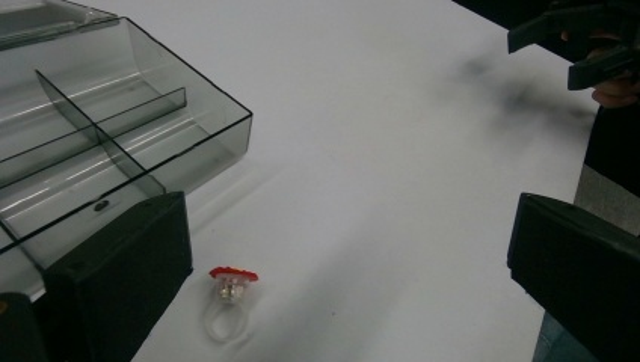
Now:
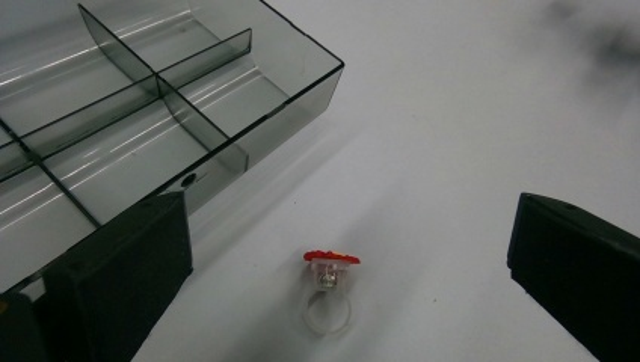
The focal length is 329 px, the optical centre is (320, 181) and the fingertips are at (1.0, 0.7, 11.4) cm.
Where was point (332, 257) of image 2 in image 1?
[232, 272]
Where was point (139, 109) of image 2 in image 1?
[80, 153]
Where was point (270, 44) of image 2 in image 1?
[200, 99]
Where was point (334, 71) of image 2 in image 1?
[243, 119]
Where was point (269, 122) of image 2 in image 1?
[186, 158]
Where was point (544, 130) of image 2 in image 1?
[453, 166]
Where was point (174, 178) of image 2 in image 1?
[86, 204]
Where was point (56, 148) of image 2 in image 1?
[0, 185]
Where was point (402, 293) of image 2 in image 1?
[302, 307]
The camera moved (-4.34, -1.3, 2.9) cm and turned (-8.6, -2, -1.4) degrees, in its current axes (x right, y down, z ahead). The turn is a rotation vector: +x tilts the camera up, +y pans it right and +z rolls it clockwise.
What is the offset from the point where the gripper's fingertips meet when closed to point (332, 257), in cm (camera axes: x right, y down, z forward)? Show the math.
Same point in image 1: (232, 272)
Lens distortion: small
With the camera's turn undone = (232, 272) rotated by (8.6, 2, 1.4) degrees = (245, 218)
Shift in x = 245 - 332 = -87 px
Pixels from centre = 245 - 320 = -75 px
Depth = (focal length × move right - pixels from centre × move ahead) / shift = (329 × (-4.34) - (-75) × 2.9) / (-87) = (-1427.86 - (-217.5)) / (-87) = -1210.36 / (-87) = 13.9 cm
Right of the camera = (x - centre x) × depth / focal length = (332 - 320) × 13.9 / 329 = 0.5 cm
Down from the camera = (y - centre y) × depth / focal length = (257 - 181) × 13.9 / 329 = 3.2 cm
Offset = (right, down, depth) - fingertips = (0.5, 3.2, 13.9) - (1.0, 0.7, 11.4) = (-0.5, 2.5, 2.5) cm
Would the fingertips close on that exact spot? no
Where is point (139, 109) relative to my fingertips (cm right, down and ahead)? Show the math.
Same point in image 1: (80, 153)
Lens distortion: small
With the camera's turn undone = (80, 153) rotated by (8.6, 2, 1.4) degrees = (93, 98)
Shift in x = 93 - 139 = -46 px
Pixels from centre = 93 - 320 = -227 px
Depth = (focal length × move right - pixels from centre × move ahead) / shift = (329 × (-4.34) - (-227) × 2.9) / (-46) = (-1427.86 - (-658.3)) / (-46) = -769.56 / (-46) = 16.7 cm
Right of the camera = (x - centre x) × depth / focal length = (139 - 320) × 16.7 / 329 = -9.2 cm
Down from the camera = (y - centre y) × depth / focal length = (109 - 181) × 16.7 / 329 = -3.7 cm
Offset = (right, down, depth) - fingertips = (-9.2, -3.7, 16.7) - (1.0, 0.7, 11.4) = (-10.2, -4.4, 5.3) cm
Would the fingertips close on that exact spot? no
